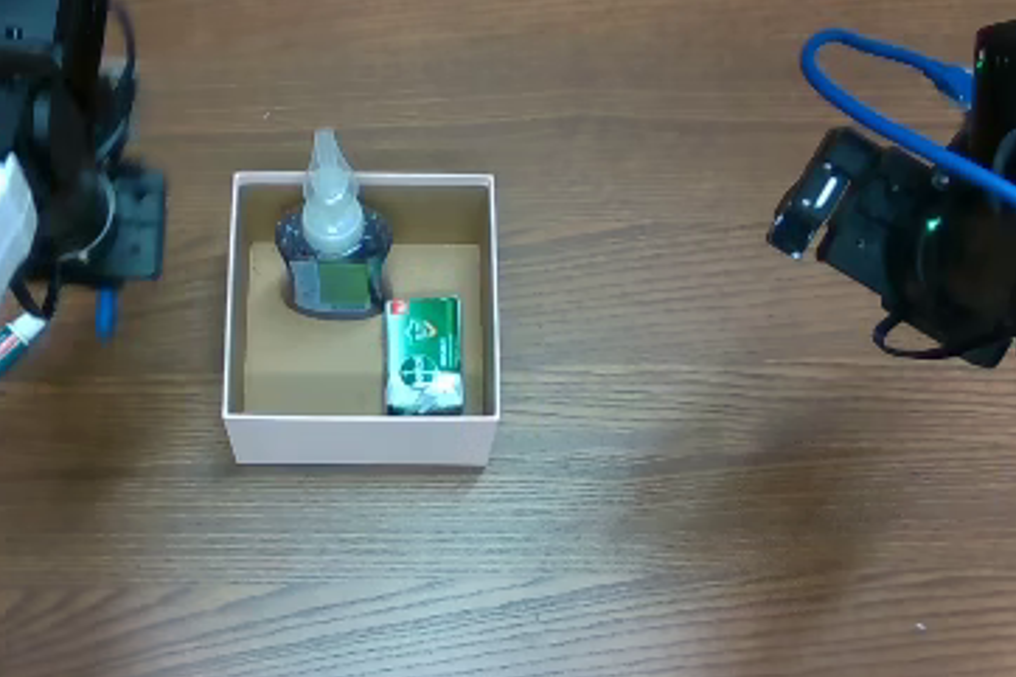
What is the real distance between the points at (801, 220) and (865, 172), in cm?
4.0
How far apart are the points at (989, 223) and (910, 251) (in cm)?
11.2
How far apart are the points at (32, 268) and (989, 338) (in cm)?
50.4
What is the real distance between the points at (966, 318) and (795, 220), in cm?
9.9
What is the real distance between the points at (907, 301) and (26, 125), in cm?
43.7
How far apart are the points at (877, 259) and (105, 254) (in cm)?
40.3
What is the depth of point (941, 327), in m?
0.652
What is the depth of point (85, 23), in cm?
61.3
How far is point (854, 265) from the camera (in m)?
0.645
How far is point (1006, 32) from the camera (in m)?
0.541
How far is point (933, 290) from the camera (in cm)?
60.7
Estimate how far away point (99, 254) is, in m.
0.692
